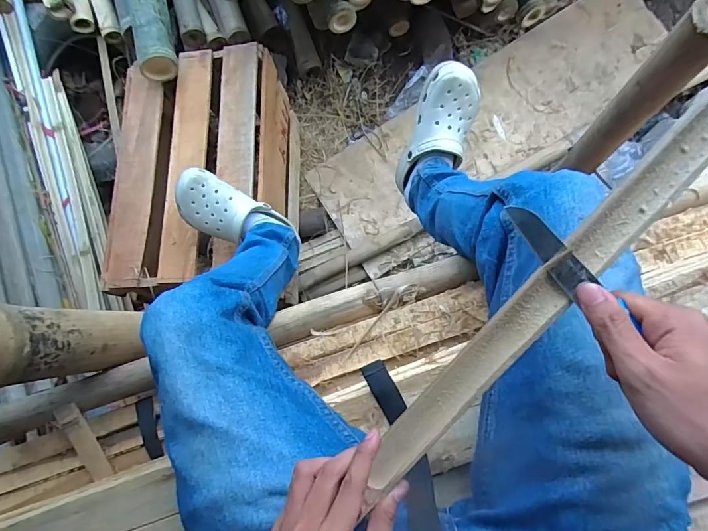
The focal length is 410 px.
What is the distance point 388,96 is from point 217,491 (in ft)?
4.171

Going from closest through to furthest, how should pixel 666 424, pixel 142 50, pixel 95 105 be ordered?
pixel 666 424, pixel 142 50, pixel 95 105

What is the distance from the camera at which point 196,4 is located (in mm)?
1103

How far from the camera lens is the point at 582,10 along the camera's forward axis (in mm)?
1302

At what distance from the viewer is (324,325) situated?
1.734ft

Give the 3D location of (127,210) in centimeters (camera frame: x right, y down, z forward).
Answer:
(-51.5, -12.7, 90.2)

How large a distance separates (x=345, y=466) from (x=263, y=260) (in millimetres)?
377

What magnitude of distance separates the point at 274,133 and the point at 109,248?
0.476 meters

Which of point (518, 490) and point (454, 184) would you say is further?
point (454, 184)

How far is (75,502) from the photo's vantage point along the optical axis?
424 millimetres

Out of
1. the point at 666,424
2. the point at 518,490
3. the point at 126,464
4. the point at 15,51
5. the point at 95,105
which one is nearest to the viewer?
the point at 666,424

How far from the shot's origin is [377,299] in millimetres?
530

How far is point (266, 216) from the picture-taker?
772 mm

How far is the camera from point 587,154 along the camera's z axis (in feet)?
1.595

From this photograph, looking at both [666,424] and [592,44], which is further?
[592,44]

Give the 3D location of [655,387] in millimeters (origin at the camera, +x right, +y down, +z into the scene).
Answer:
(161, 65, 224)

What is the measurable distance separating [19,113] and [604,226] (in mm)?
1689

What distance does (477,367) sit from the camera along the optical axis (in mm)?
288

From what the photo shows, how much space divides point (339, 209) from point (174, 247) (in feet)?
1.766

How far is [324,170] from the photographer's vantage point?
127.4 centimetres

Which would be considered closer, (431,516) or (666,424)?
(666,424)

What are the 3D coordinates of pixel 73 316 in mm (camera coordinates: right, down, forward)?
(-327, 59, 460)

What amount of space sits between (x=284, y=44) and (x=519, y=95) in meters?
0.766
